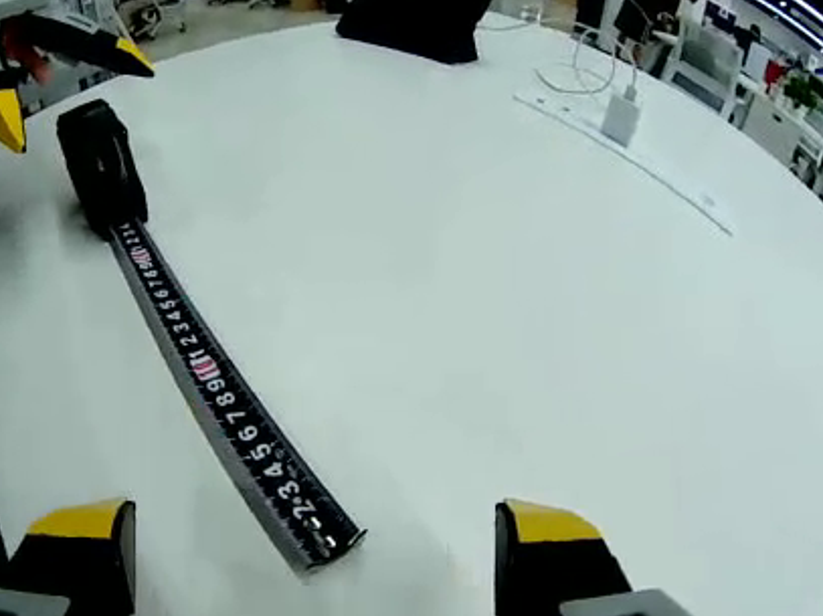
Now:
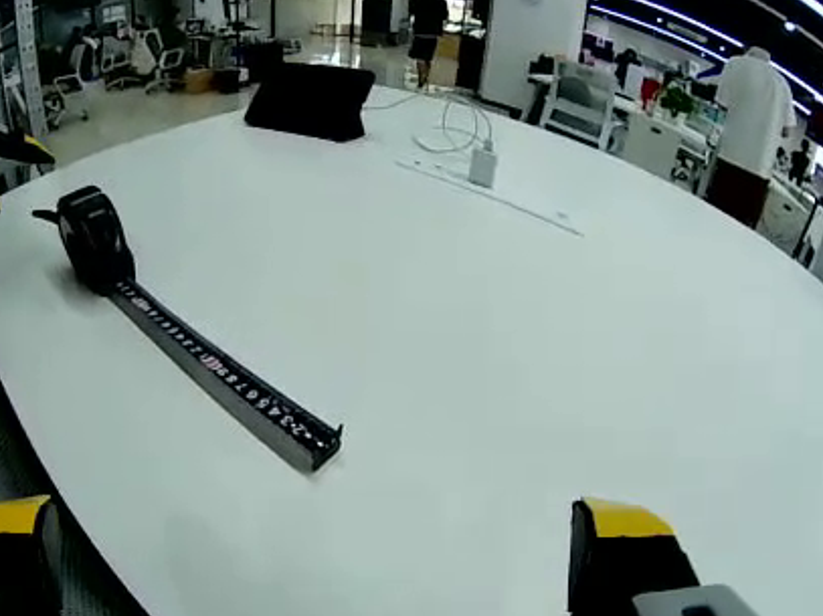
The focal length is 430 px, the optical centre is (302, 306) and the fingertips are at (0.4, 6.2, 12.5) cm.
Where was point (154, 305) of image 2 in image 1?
[159, 259]
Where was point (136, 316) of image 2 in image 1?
[133, 271]
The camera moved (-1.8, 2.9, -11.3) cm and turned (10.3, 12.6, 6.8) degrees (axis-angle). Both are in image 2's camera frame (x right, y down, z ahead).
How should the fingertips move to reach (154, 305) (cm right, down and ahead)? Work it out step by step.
Match in image 1: (159, 259)
Lens distortion: small
Corrected for the turn = (159, 259) rotated by (-10.3, -12.6, -6.8) degrees = (43, 361)
Parallax in x = 43 − 154 = -111 px
Pixels from centre = 43 − 302 = -259 px
Depth = (focal length × move right − pixels from centre × move ahead) / parallax = (430 × (-1.8) − (-259) × (-11.3)) / (-111) = (-774 − 2926.7) / (-111) = -3700.7 / (-111) = 33.3 cm
Right of the camera ≈ -11.9 cm
Down from the camera ≈ -0.1 cm
Offset = (right, down, depth) − fingertips = (-11.9, -0.1, 33.3) − (0.4, 6.2, 12.5) = (-12.3, -6.3, 20.8) cm
Between the fingers? no
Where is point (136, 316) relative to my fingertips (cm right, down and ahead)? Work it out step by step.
Match in image 1: (133, 271)
Lens distortion: small
Corrected for the turn = (133, 271) rotated by (-10.3, -12.6, -6.8) degrees = (11, 378)
Parallax in x = 11 − 136 = -125 px
Pixels from centre = 11 − 302 = -291 px
Depth = (focal length × move right − pixels from centre × move ahead) / parallax = (430 × (-1.8) − (-291) × (-11.3)) / (-125) = (-774 − 3288.3) / (-125) = -4062.3 / (-125) = 32.5 cm
Right of the camera ≈ -13.2 cm
Down from the camera ≈ 0.7 cm
Offset = (right, down, depth) − fingertips = (-13.2, 0.7, 32.5) − (0.4, 6.2, 12.5) = (-13.6, -5.5, 20.0) cm
Between the fingers? no
